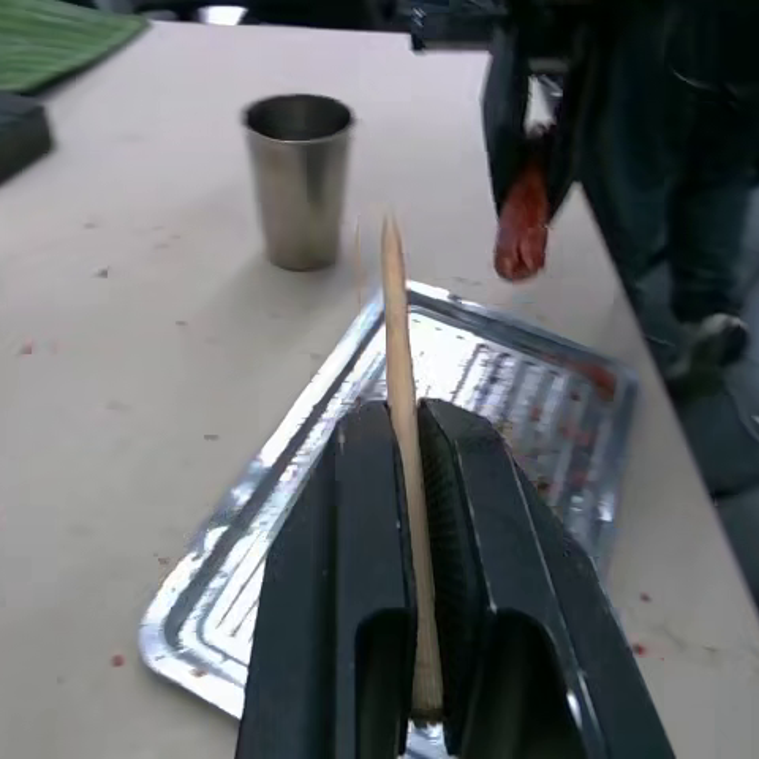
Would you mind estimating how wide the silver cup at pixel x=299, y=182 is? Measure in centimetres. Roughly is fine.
5 centimetres
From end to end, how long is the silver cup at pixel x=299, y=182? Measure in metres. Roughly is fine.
0.09 metres
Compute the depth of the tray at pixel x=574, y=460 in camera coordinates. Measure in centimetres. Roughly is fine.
25 centimetres
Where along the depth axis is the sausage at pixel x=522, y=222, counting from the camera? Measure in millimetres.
238 millimetres
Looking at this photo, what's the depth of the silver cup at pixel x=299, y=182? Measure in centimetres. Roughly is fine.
32 centimetres
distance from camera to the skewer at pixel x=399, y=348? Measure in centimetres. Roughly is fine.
11 centimetres
